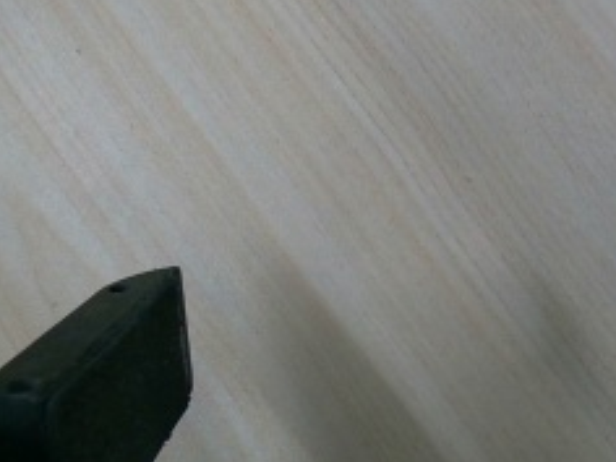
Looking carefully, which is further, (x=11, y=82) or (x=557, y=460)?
(x=11, y=82)

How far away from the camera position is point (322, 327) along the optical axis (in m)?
0.122

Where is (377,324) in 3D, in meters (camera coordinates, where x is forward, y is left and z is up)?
(0.120, -0.015, -0.020)

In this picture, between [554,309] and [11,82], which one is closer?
[554,309]

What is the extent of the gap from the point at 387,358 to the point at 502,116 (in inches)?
2.29

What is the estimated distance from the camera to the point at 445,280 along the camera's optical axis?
11.9 centimetres

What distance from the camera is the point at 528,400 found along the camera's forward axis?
114mm

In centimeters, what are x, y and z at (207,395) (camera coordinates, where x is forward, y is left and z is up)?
(12.4, 2.1, -3.5)

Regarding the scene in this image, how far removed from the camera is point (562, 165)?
118 mm

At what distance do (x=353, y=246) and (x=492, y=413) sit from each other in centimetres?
4.6

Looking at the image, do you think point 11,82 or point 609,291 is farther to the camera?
point 11,82

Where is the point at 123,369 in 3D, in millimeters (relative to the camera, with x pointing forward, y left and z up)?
(75, 23, -18)

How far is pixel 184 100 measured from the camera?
131 millimetres

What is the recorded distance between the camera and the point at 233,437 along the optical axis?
12.3 centimetres

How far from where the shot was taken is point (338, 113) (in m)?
0.126

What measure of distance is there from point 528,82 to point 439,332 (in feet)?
0.190

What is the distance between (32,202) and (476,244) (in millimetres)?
98

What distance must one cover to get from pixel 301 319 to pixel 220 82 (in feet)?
0.181

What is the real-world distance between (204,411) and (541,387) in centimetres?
7.2

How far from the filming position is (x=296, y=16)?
0.129 m

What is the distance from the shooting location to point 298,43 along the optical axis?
0.128m
